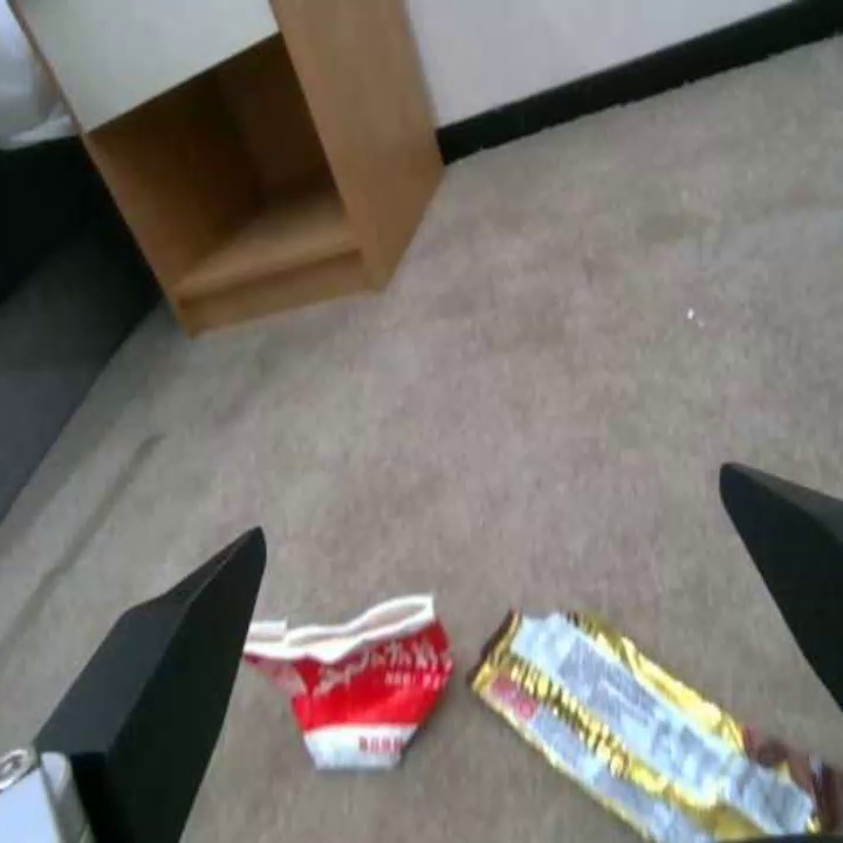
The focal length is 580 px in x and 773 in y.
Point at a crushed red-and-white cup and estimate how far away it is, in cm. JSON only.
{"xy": [362, 672], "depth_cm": 37.8}
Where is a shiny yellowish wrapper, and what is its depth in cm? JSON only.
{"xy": [643, 727], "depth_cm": 31.8}
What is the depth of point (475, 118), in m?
0.944
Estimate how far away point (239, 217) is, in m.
1.039
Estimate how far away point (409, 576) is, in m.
0.456
